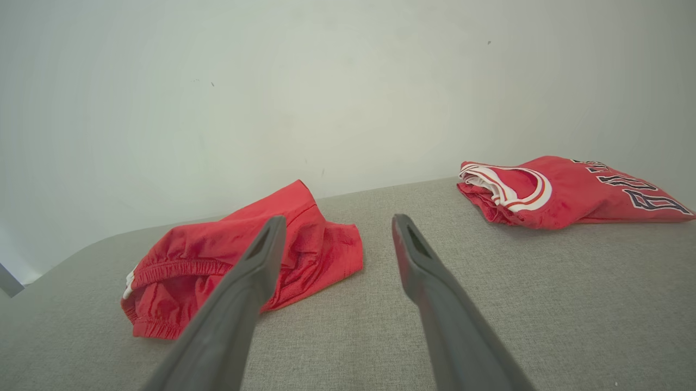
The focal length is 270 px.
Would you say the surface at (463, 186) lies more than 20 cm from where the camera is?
Yes
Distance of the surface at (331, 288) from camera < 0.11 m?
No
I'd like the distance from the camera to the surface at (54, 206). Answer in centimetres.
Around 75.8 cm.
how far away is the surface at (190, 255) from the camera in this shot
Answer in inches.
Looks like 10.8 in.
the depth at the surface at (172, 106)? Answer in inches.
That's 23.5 in.
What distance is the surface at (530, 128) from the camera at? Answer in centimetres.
I'd say 55.4 cm.
